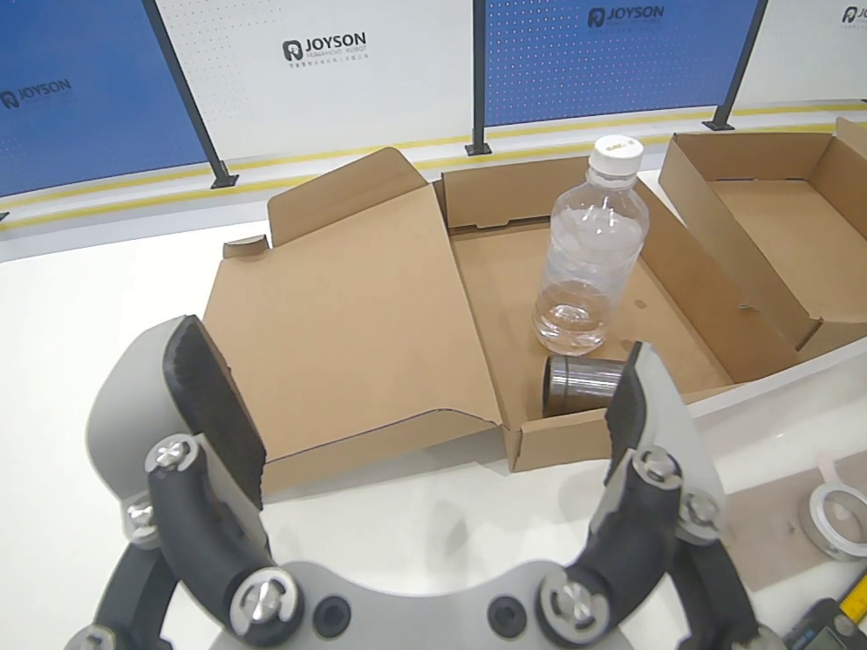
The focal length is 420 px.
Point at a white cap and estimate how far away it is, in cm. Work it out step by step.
Pixel: (615, 154)
Endpoints: (592, 150), (640, 161)
Apparent size = √((640 − 592)² + (161 − 150)²) = 49 px
Actual size ≈ 2.9 cm
Distance = focal length × actual size ÷ apparent size = 420 × 2.9 ÷ 49 = 24.9 cm
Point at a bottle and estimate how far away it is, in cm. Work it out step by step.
Pixel: (599, 222)
Endpoints: (549, 231), (636, 259)
Apparent size = √((636 − 549)² + (259 − 231)²) = 91 px
Actual size ≈ 6.2 cm
Distance = focal length × actual size ÷ apparent size = 420 × 6.2 ÷ 91 = 28.6 cm
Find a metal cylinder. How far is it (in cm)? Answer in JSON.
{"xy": [576, 385], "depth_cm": 29.6}
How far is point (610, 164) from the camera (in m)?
0.25
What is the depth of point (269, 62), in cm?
194.9
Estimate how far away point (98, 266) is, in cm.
51.9
